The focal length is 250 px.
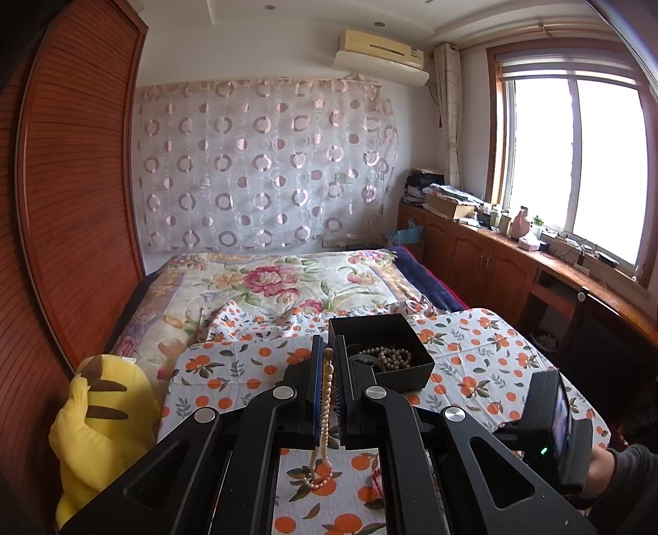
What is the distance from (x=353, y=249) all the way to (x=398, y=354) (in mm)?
1995

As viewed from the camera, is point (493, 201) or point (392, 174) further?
point (392, 174)

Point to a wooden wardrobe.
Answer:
[69, 186]

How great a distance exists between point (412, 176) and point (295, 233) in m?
1.229

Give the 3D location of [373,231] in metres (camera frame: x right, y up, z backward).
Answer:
(0.426, 0.461, -2.349)

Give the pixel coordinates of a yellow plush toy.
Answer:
(102, 412)

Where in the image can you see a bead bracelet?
(389, 354)

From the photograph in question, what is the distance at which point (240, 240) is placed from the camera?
207.3 centimetres

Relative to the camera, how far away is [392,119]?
6.346 feet

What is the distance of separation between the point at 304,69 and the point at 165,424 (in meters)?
2.367

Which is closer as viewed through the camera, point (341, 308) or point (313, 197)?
point (341, 308)

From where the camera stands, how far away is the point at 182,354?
0.369 m

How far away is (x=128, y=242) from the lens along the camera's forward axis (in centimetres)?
92.0

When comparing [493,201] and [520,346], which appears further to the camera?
[493,201]

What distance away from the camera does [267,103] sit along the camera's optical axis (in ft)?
5.346

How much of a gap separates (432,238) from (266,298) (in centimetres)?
147.6

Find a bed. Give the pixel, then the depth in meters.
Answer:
(266,284), 1.171 meters

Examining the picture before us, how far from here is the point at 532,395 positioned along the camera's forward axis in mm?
142

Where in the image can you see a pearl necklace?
[326, 406]

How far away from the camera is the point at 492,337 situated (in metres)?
0.442

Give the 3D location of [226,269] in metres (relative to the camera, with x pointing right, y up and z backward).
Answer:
(-0.542, 0.057, -1.271)

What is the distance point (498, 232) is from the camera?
1.538 meters
